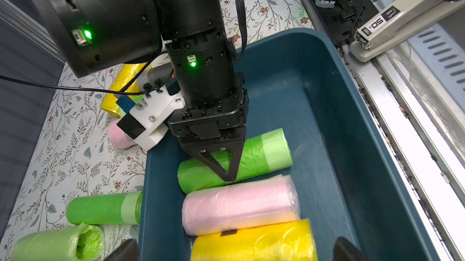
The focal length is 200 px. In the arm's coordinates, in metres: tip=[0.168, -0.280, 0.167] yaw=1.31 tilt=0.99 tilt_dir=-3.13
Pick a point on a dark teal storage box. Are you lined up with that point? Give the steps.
Dark teal storage box: pixel (348, 144)
Going straight down, the gripper lands at: (277, 245)
Error right in the image ≈ 0.081 m
Error up in the image ≈ 0.091 m
Image right, in the arm's axes = (cos(yaw), sin(yaw)) = (cos(1.31), sin(1.31)) = (0.258, 0.966)
Image up, in the arm's axes = (-sin(yaw), cos(yaw)) = (-0.966, 0.258)
Move = error right × image right + error up × image up = 0.081 × (0.258, 0.966) + 0.091 × (-0.966, 0.258) = (-0.067, 0.102) m
Target = tip + move = (0.168, -0.280) + (-0.067, 0.102) = (0.101, -0.178) m
Distance to move = √((-0.067)² + 0.102²) = 0.122 m
Lined up (within 0.02 m)? 0.122 ≥ 0.02, so no
